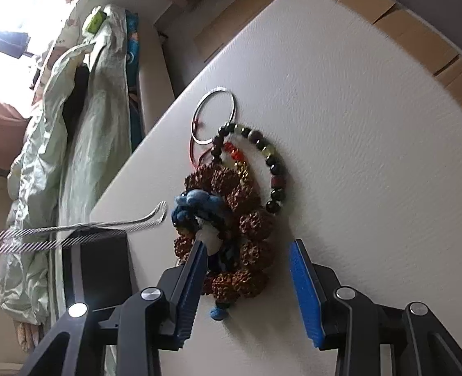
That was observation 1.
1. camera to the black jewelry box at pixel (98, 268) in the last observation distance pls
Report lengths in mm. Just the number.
240
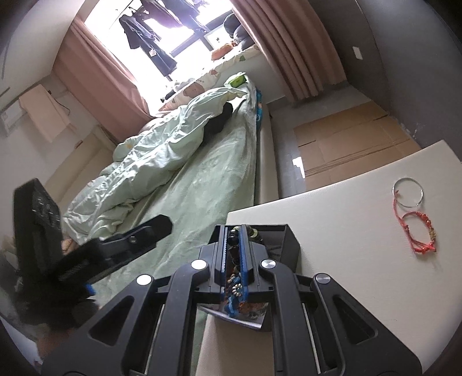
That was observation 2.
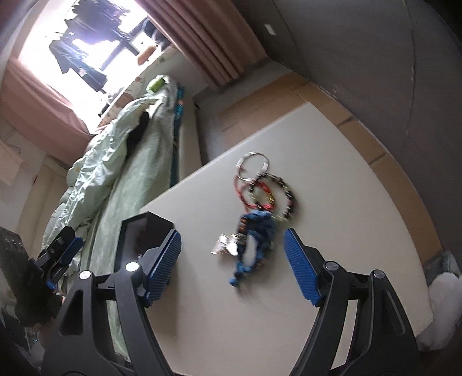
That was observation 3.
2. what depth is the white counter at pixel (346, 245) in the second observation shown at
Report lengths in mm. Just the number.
176
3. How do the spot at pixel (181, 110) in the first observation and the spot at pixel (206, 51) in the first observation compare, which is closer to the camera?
spot at pixel (181, 110) in the first observation
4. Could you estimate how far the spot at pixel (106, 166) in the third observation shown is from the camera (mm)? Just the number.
649
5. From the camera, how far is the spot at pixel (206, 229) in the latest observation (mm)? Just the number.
268
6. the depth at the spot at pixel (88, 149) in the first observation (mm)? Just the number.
514
